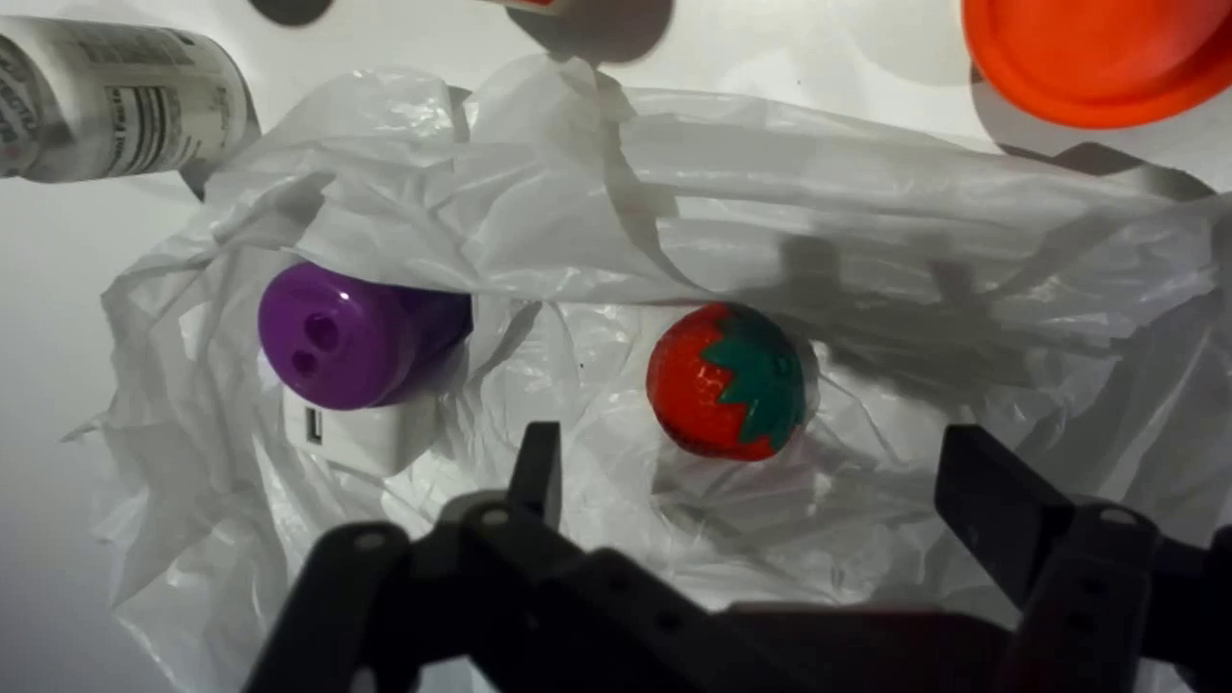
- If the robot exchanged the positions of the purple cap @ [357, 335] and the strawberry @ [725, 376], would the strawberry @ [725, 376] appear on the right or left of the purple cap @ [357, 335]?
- left
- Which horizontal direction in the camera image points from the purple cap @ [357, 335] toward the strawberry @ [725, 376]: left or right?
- right
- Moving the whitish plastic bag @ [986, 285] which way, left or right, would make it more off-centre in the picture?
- right
